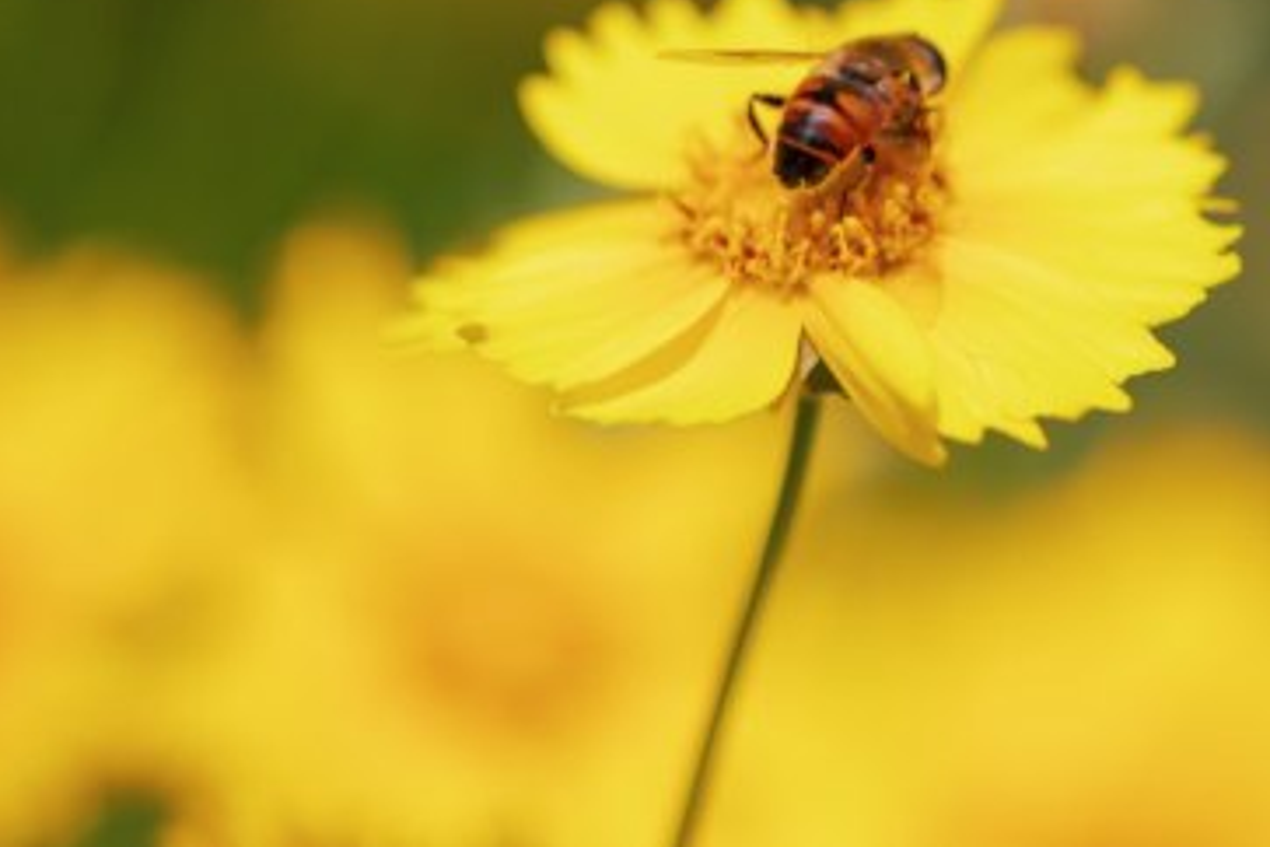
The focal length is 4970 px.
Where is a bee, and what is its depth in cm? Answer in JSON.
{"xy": [844, 106], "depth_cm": 27.6}
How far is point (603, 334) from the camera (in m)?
0.267
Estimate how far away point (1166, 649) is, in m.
0.347
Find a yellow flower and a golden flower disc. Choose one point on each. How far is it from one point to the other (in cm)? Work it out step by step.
Yellow flower: at (862, 246), depth ~ 27.5 cm
Golden flower disc: at (806, 218), depth ~ 27.7 cm
Difference in the image plane ~ 0.4 cm
Depth difference = 27.7 - 27.5 = 0.2 cm
Distance = sqrt(difference in the image plane**2 + depth difference**2) = sqrt(0.4**2 + 0.2**2) = 0.4 cm
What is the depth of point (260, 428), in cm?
35.4
